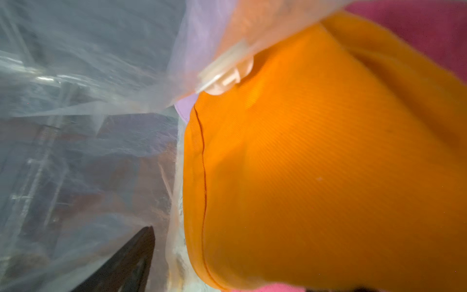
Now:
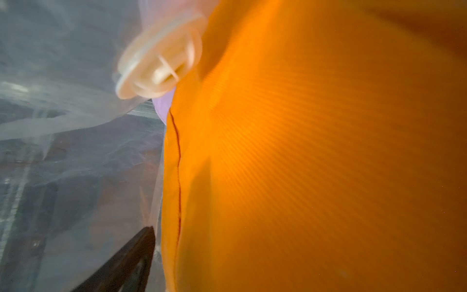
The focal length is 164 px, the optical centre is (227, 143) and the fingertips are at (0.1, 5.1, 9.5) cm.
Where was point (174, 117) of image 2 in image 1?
[198, 113]
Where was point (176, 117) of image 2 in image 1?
[200, 112]
